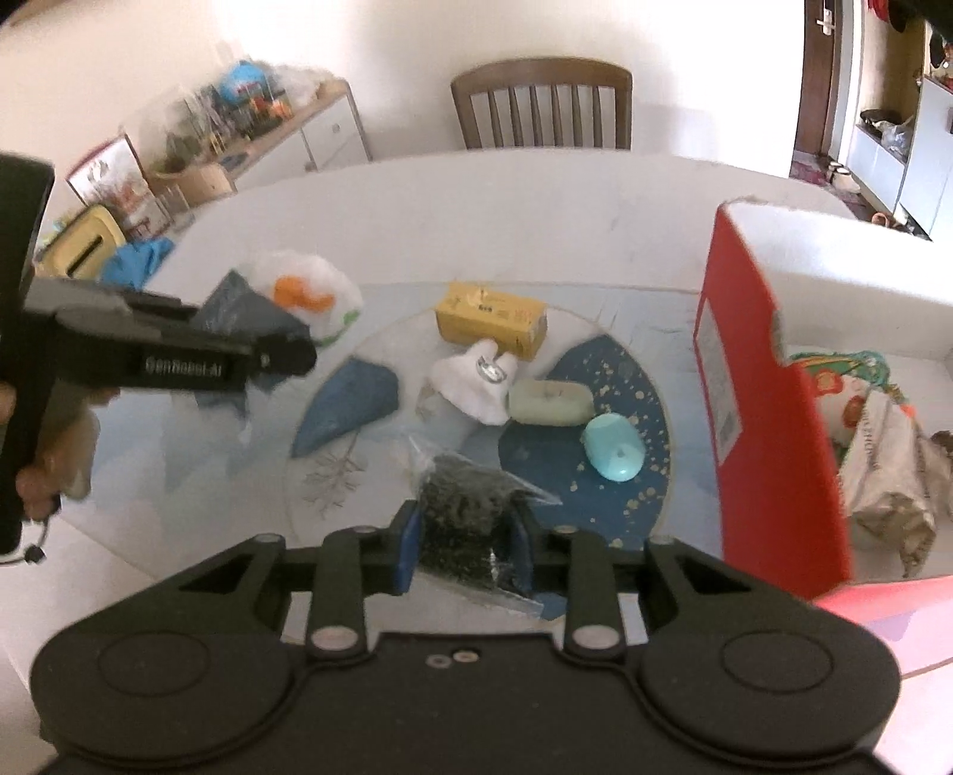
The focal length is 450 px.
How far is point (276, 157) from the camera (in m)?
0.787
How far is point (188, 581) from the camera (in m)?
0.067
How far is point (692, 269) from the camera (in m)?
0.331
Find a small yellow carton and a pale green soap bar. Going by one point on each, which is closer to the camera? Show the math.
Small yellow carton: pixel (471, 313), depth ≈ 29.3 cm
Pale green soap bar: pixel (537, 402), depth ≈ 25.3 cm
Compare the depths: 25.3 < 29.3
Closer: pale green soap bar
